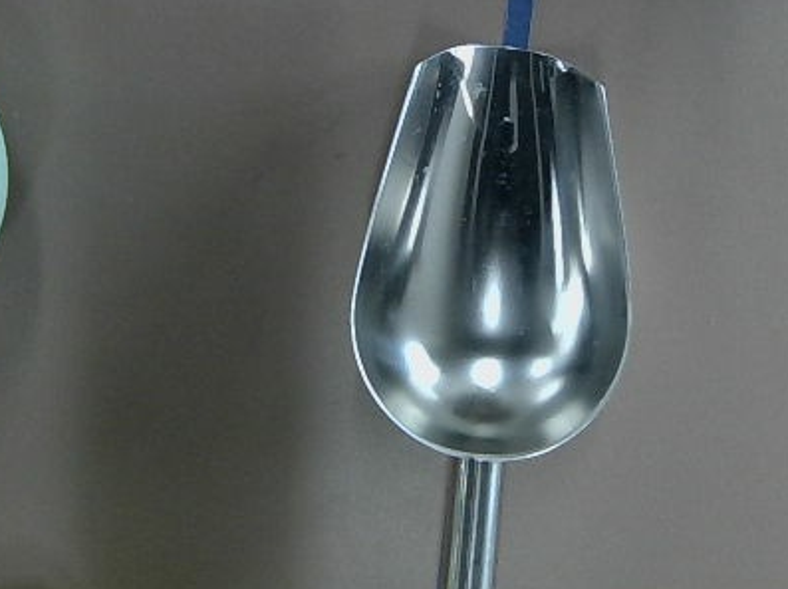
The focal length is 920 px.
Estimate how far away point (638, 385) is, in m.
0.360
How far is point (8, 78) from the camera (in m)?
0.351
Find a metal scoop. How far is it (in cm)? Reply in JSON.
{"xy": [491, 266], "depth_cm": 33.2}
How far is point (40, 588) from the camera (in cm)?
35.8
